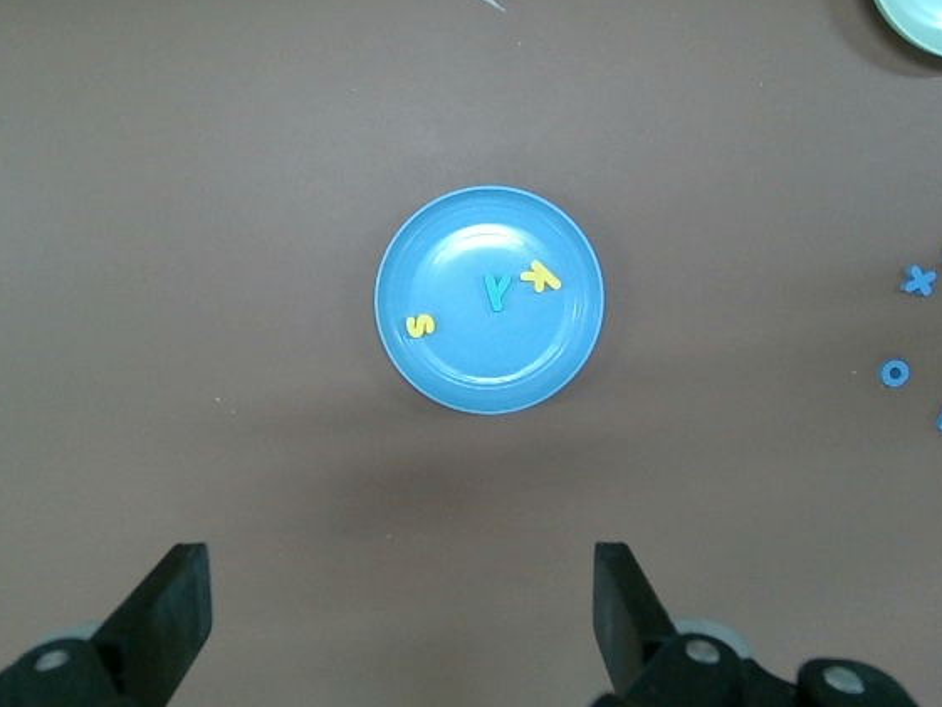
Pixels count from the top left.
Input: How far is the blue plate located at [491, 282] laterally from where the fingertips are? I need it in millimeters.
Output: right 50 millimeters
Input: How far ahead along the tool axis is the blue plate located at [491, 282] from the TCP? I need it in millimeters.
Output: roughly 418 millimeters
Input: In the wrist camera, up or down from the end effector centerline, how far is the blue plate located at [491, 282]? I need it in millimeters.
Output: up 51 millimeters
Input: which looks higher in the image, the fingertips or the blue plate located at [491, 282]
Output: the blue plate located at [491, 282]
